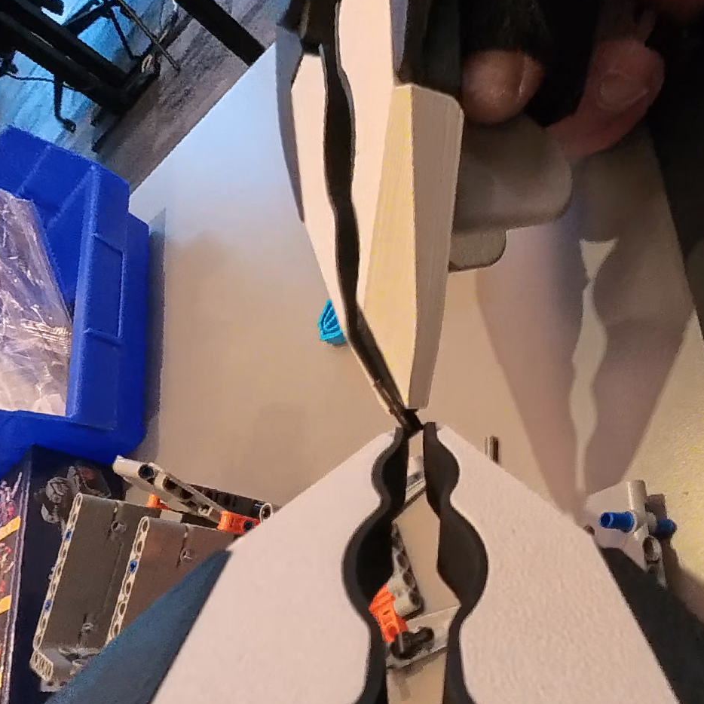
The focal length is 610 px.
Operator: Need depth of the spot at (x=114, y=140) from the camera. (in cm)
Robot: 310.1 centimeters.
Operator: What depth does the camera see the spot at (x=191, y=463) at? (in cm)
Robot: 36.5 centimeters.
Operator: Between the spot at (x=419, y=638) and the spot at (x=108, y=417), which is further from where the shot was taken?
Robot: The spot at (x=108, y=417).
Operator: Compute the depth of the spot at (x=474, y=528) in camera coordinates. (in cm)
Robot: 9.3 centimeters.
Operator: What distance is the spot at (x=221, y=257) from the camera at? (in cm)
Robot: 42.4 centimeters.
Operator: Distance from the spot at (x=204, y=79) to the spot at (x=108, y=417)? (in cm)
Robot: 244.8 centimeters.
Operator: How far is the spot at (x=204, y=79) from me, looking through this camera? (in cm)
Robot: 260.7 centimeters.
